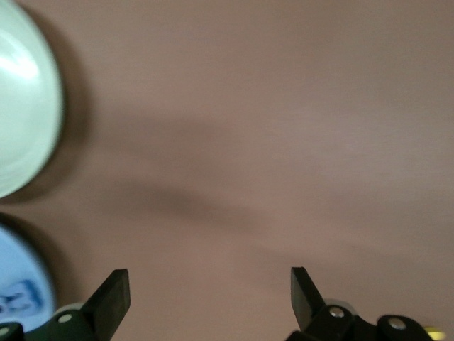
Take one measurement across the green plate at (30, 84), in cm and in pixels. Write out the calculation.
Physical size ≈ 14.1 cm
Opposite edges: (31, 20), (31, 179)
Size in the image = 179 − 20 = 159 px
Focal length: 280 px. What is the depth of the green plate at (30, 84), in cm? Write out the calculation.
Depth = focal length × physical size ÷ size in the image = 280 × 14.1 ÷ 159 = 24.8 cm
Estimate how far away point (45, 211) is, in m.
0.276
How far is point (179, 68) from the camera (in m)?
0.254
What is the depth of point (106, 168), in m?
0.270
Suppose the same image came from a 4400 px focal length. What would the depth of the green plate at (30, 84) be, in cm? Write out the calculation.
Depth = focal length × physical size ÷ size in the image = 4400 × 14.1 ÷ 159 = 390.2 cm
